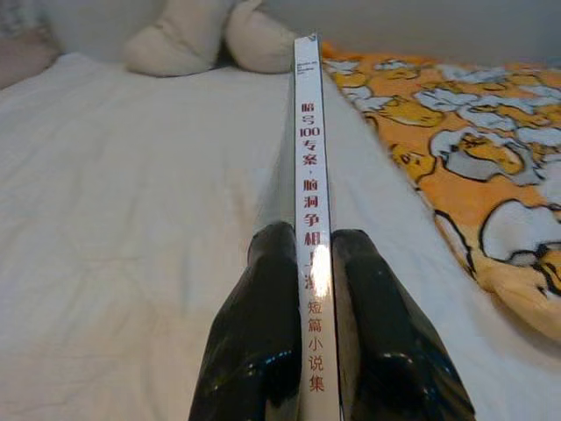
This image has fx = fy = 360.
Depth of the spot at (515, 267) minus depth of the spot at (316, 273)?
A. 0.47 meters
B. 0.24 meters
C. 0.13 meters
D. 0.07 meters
B.
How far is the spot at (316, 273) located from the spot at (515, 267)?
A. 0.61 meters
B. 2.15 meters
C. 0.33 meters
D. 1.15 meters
C.
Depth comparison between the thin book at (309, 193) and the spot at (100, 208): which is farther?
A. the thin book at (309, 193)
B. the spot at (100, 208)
B.
